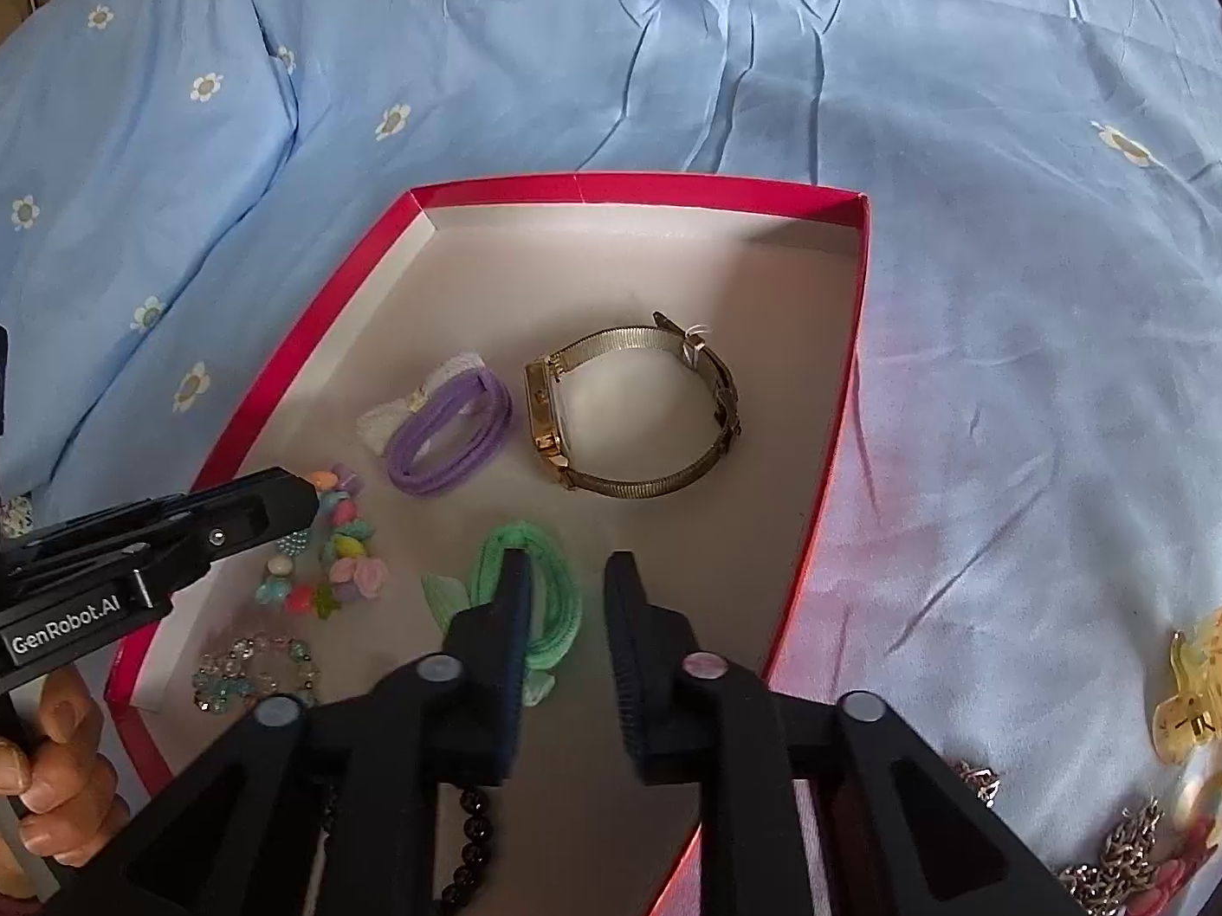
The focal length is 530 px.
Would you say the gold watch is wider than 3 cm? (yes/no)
yes
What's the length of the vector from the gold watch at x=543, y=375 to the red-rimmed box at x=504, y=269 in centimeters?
8.6 cm
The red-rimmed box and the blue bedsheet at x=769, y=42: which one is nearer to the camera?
the red-rimmed box
